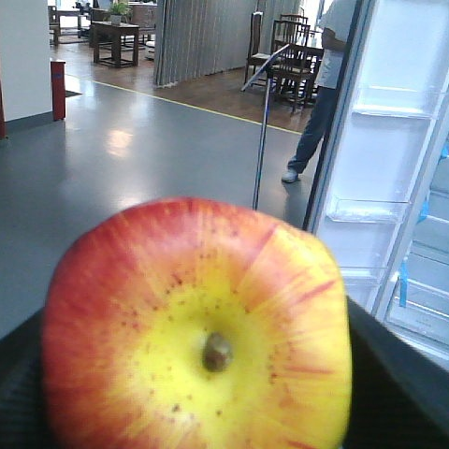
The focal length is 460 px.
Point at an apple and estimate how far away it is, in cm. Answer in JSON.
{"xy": [195, 331], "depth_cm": 9.0}
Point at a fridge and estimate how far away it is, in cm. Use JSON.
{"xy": [408, 205], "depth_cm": 166.5}
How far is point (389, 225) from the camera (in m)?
1.72
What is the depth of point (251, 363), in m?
0.09
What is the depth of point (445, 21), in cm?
141.0
